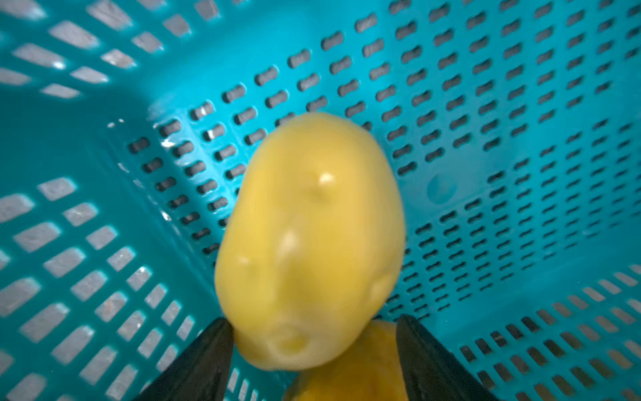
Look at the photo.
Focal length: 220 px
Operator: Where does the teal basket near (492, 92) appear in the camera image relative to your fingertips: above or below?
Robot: above
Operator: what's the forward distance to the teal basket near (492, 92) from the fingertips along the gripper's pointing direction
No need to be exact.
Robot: 2 inches
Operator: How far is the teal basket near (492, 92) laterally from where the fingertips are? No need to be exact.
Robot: 3 inches right
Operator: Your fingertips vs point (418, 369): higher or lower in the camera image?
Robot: higher
